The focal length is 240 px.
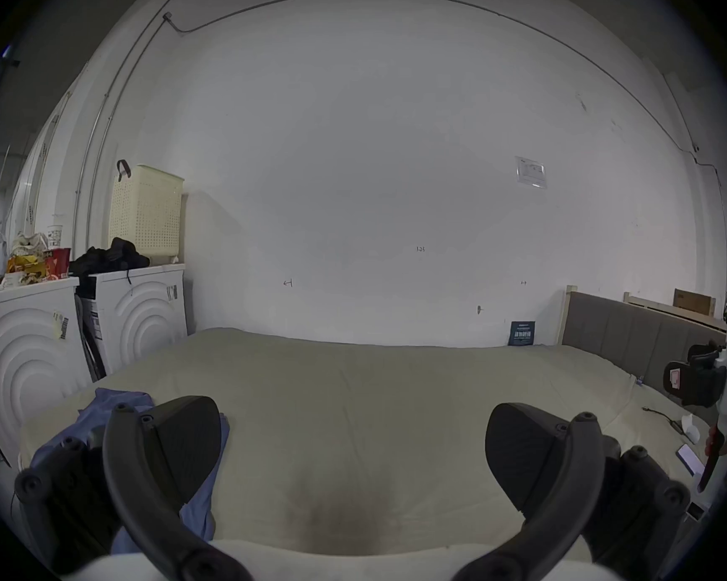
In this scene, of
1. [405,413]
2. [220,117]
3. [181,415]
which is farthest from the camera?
[220,117]

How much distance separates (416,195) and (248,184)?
870 mm

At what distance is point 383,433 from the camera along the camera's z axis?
0.488 m

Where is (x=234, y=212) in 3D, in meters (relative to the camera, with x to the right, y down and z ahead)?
(-0.690, -0.422, 1.108)

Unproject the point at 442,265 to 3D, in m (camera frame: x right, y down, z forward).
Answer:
(0.384, -0.120, 1.112)

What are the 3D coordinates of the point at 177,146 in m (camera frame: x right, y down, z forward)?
(-1.221, -0.959, 1.057)

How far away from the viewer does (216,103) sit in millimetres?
1016

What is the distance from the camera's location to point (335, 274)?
3.719ft

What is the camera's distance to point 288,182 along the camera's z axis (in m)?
1.082

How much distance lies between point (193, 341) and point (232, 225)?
631mm

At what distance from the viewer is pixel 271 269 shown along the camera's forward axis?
114.2 centimetres

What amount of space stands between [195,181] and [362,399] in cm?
146.3

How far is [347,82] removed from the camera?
99.4 cm

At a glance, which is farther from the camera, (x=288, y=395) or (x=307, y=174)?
(x=307, y=174)

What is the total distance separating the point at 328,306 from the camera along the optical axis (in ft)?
3.787

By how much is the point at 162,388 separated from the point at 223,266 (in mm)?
794

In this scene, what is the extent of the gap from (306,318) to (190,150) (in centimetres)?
130.8

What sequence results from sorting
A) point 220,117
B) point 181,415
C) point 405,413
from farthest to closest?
point 220,117 > point 405,413 > point 181,415

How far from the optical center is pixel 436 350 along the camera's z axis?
1.037 m

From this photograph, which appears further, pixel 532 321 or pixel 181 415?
pixel 532 321

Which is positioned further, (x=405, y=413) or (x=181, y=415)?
(x=405, y=413)

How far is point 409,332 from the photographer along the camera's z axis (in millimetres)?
1156

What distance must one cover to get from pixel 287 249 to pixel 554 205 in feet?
4.994
